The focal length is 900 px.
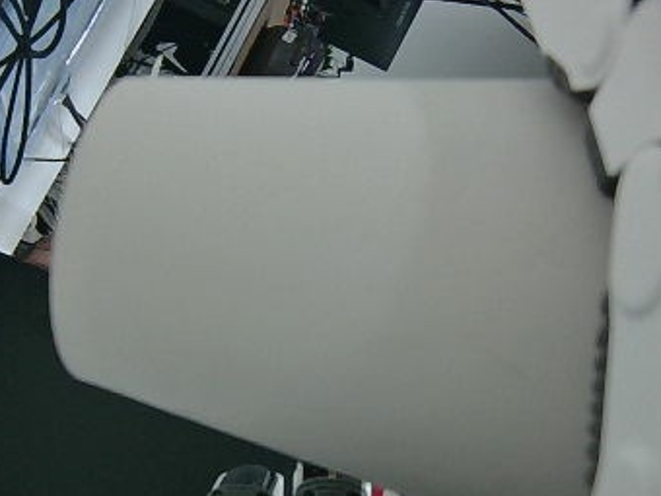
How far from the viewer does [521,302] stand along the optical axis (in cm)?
10.3

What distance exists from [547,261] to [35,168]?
106.9cm

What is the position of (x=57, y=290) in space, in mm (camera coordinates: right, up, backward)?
(-41, -6, -136)

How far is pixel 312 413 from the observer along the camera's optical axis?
4.67 inches

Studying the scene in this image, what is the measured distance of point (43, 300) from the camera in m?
0.64

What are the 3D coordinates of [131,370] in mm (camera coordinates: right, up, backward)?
(-30, -18, -135)

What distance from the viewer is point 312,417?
119 millimetres

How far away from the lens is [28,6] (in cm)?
67.8

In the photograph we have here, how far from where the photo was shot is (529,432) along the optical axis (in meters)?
0.11

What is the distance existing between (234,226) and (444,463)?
0.04m

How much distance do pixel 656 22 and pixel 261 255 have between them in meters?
0.05

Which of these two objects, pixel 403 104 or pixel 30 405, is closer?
pixel 403 104

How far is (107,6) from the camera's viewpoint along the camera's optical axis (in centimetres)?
108.2

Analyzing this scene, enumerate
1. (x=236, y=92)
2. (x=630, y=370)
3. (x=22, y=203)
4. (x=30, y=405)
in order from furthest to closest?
(x=22, y=203), (x=30, y=405), (x=236, y=92), (x=630, y=370)

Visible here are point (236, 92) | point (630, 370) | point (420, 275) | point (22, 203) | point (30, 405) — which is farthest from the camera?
point (22, 203)

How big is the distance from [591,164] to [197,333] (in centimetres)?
5.6

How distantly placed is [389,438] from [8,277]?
57.7 cm

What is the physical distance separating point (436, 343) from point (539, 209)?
0.064 ft

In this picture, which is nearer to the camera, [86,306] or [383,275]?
[383,275]

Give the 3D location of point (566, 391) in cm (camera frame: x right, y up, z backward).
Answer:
(2.7, -1.7, -10.3)

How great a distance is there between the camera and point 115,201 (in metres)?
0.13

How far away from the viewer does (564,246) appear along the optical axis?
4.03 inches

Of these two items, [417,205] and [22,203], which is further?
[22,203]
